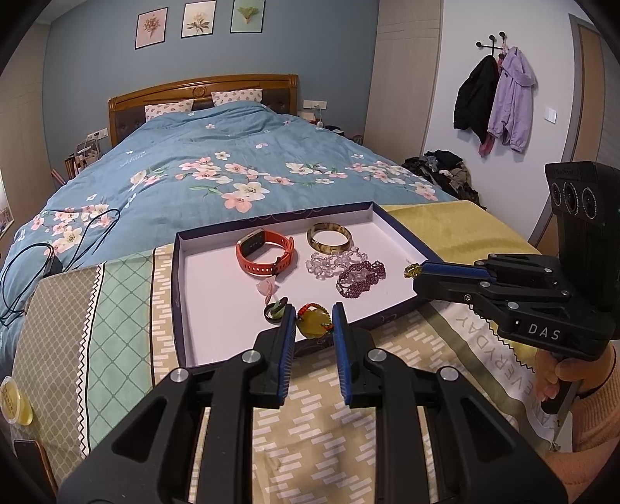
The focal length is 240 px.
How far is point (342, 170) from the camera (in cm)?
84.7
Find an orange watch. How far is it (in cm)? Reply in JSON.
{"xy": [257, 239], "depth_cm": 28.9}
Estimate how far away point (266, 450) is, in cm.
12.3
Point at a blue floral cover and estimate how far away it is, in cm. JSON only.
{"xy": [231, 161], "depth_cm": 77.6}
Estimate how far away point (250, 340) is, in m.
0.20
